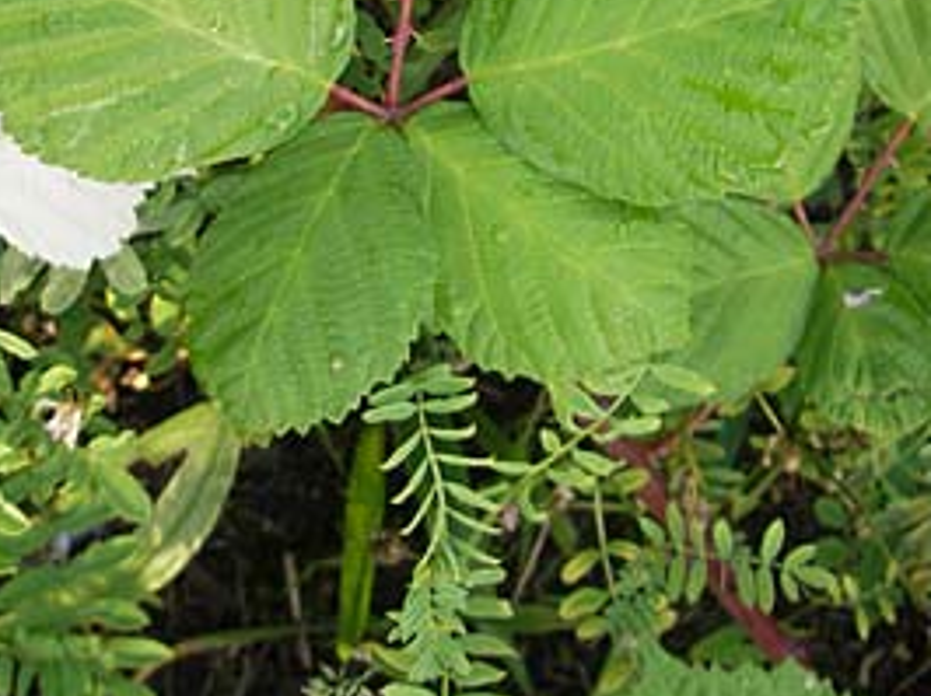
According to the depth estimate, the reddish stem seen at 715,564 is 71.4 cm from the camera.
